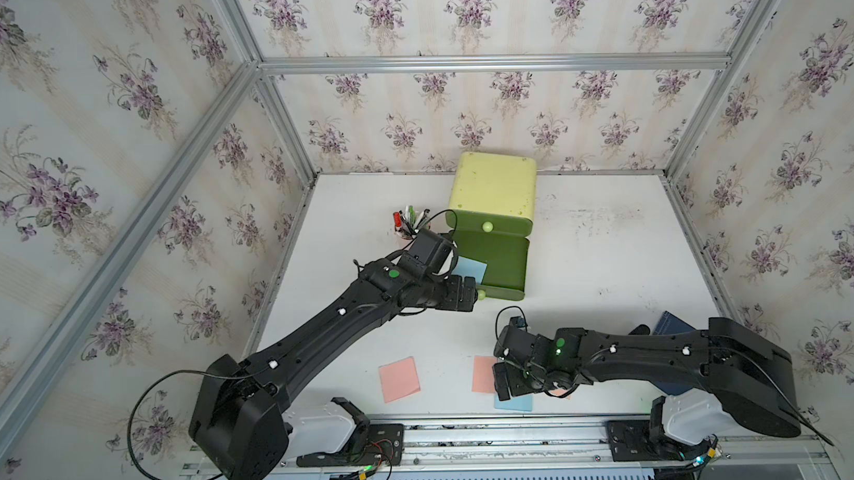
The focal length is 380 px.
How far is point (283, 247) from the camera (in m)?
1.11
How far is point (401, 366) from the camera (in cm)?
84.6
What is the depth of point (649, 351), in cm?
50.2
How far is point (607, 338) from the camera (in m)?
0.56
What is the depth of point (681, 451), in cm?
65.1
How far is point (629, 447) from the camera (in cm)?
74.2
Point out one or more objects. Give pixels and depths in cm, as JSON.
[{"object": "yellow green drawer cabinet", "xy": [491, 195], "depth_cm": 89.0}]
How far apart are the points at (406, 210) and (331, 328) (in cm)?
51.1
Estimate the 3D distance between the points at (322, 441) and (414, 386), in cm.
27.3
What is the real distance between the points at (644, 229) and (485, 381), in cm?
62.7
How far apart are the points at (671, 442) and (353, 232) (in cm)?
87.5
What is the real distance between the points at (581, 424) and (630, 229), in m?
0.55
